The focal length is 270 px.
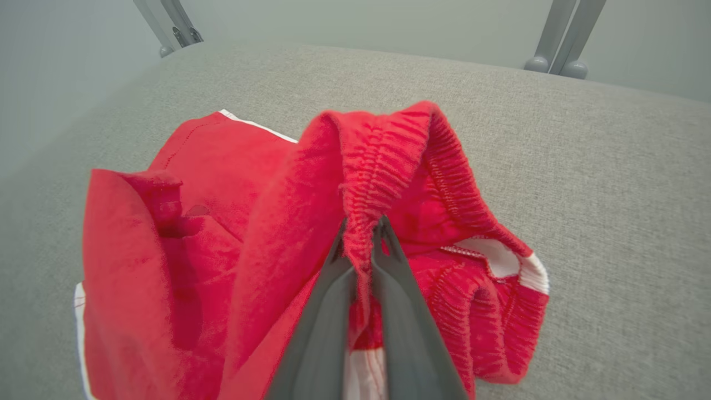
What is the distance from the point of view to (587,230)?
0.537 ft

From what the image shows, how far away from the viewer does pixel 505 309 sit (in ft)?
0.45

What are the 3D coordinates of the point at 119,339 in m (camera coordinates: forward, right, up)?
(0.114, -0.102, -0.060)

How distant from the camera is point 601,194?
17.6cm

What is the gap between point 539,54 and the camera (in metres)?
0.49

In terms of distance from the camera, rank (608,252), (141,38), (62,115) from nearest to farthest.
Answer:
(608,252)
(62,115)
(141,38)

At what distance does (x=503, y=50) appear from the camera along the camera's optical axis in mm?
514

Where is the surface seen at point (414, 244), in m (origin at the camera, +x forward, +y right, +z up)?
(0.140, 0.030, -0.023)

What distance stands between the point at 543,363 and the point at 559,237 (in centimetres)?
7.3

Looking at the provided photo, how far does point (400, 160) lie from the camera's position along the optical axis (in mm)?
92

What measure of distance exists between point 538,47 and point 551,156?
0.42 m

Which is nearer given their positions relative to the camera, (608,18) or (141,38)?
(608,18)

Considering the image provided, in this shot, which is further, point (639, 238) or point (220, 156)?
point (220, 156)

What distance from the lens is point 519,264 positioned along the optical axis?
0.453 feet

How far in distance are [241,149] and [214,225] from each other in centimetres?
7.4

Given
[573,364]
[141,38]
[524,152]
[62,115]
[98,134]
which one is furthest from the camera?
[141,38]

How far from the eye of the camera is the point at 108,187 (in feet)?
0.44

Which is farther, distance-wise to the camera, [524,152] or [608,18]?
[608,18]

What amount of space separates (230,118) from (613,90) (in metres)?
0.37

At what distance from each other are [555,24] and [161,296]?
63.4 centimetres

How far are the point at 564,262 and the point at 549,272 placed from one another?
1.1 centimetres

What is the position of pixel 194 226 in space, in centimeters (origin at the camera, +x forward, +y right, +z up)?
(18.1, -10.6, -1.7)

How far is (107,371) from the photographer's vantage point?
142mm
